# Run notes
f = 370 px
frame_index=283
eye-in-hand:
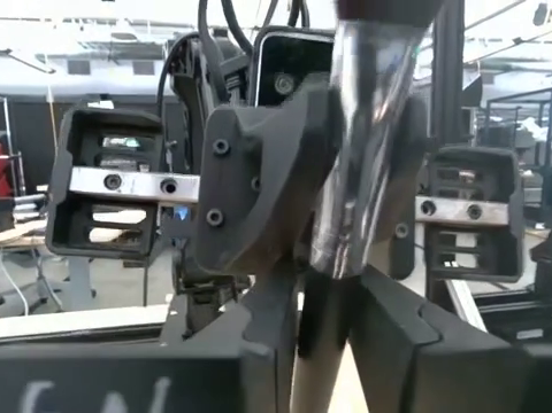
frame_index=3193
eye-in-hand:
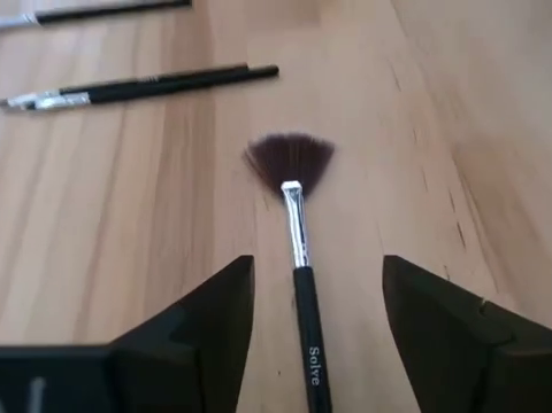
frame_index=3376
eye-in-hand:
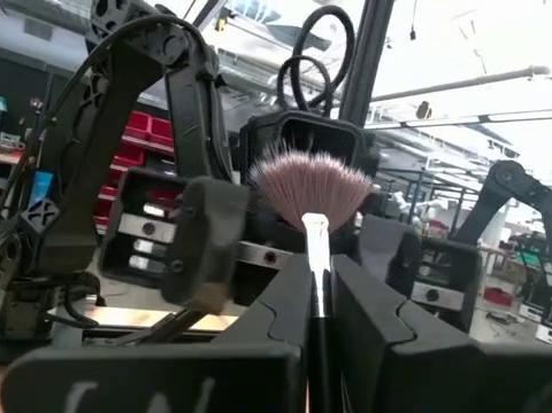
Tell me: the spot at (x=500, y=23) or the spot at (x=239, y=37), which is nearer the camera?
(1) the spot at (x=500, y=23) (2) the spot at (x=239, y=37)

1

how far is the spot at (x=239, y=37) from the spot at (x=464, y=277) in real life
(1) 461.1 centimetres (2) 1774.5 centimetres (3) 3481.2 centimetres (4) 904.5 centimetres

1

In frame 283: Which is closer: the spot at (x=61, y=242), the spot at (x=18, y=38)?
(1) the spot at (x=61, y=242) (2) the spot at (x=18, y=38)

1

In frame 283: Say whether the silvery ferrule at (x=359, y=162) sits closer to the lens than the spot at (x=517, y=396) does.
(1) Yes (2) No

2

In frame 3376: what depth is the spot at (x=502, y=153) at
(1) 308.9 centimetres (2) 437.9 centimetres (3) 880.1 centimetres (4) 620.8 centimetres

2

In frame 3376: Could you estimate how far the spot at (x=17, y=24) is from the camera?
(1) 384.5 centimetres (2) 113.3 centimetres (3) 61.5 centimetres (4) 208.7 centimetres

1

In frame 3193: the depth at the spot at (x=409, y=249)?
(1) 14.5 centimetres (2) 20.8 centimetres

1

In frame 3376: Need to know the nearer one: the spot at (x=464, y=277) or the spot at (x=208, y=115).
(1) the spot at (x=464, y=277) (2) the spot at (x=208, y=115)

1

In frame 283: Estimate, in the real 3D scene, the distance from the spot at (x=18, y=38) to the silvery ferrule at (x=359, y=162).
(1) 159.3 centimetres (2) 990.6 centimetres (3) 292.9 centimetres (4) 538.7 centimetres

4

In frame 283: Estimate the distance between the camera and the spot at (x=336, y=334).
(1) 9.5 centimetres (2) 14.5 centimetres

1

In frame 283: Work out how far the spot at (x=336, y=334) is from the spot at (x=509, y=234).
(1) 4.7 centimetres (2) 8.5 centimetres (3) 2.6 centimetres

2

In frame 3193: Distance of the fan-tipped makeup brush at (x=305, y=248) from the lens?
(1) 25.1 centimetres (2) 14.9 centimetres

2

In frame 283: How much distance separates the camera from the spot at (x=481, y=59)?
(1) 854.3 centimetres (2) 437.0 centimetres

2

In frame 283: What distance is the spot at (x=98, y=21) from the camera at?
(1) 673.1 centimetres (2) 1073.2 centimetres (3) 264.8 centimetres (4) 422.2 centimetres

4

